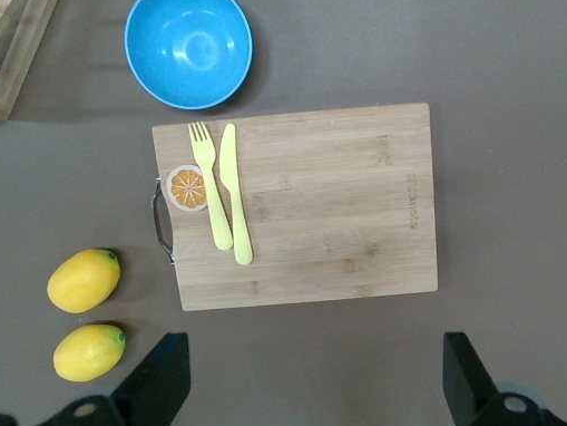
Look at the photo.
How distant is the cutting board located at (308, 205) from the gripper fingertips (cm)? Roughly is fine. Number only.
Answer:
37
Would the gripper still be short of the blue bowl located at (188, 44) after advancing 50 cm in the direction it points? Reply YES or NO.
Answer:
NO
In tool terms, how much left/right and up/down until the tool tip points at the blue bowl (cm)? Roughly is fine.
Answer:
17 left / 19 up
